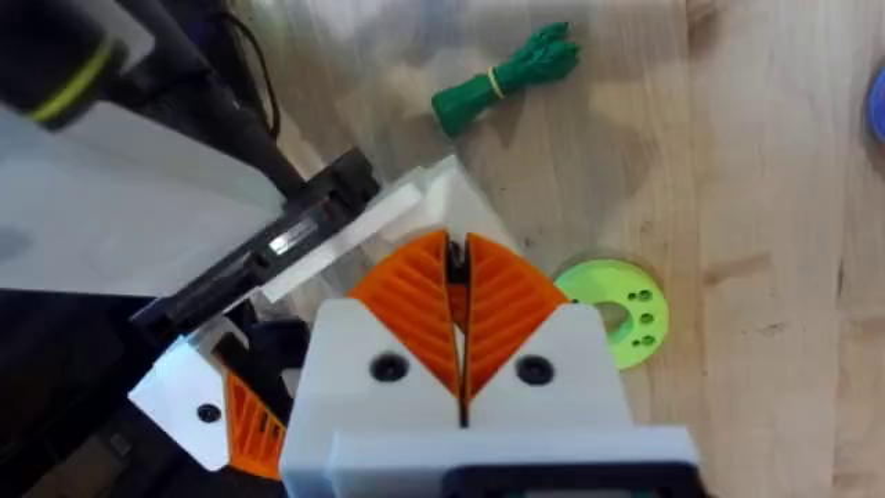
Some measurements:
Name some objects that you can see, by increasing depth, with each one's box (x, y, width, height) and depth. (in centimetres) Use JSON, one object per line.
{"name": "green cable tie bundle", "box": [431, 22, 148, 116], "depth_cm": 30.4}
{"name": "lime green plastic ring", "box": [555, 260, 114, 109], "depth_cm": 37.0}

